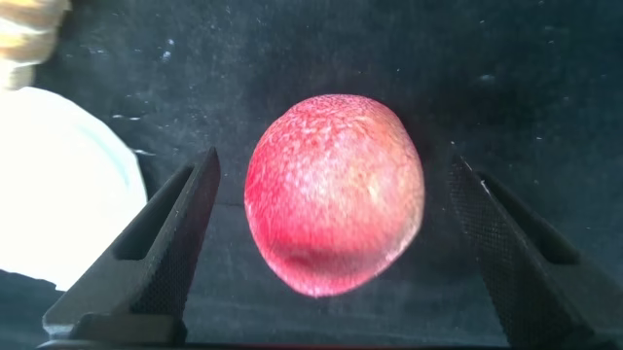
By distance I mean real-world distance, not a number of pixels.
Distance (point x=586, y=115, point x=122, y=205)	231 mm
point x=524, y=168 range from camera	150 mm
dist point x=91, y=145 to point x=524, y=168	212 mm
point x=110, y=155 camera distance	159 mm
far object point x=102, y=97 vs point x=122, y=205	point x=122, y=205
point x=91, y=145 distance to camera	156 mm
